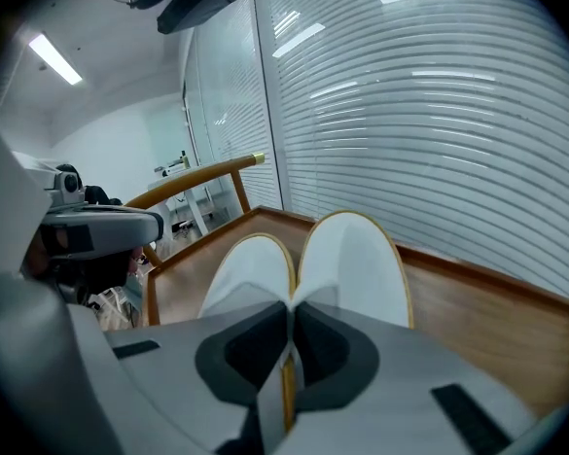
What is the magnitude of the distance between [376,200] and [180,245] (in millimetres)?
1979

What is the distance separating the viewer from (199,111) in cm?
112.1

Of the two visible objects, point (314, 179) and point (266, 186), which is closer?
point (314, 179)

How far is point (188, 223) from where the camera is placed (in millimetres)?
1974

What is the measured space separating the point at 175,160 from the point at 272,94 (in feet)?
5.145

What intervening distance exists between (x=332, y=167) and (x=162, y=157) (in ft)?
10.688

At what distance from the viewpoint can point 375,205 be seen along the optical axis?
1.070ft

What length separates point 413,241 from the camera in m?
0.275

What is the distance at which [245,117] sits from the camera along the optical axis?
564mm

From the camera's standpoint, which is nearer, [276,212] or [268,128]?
[276,212]

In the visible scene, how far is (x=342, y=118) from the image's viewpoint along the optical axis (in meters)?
0.290

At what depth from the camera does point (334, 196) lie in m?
0.419

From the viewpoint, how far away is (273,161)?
51.3 cm

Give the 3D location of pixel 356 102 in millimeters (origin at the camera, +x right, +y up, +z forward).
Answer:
(156, 276, 247)

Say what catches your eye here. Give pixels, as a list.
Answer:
- seat (481, 320)
- slippers (351, 262)

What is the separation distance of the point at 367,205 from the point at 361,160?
113mm

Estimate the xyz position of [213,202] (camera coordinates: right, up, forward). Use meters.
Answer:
(-1.190, 0.416, 2.328)
